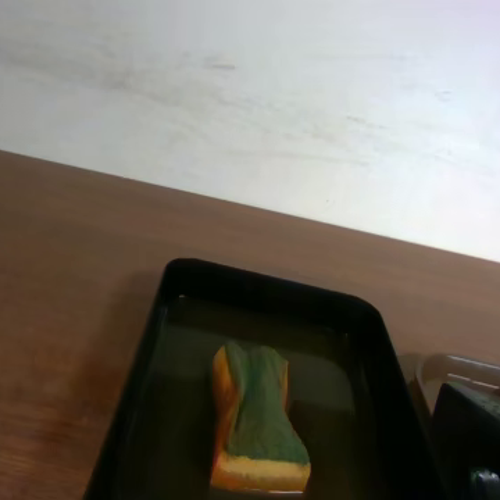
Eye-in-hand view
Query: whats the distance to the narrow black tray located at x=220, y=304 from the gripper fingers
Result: 310 mm
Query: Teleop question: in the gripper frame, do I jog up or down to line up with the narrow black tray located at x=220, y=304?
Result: down
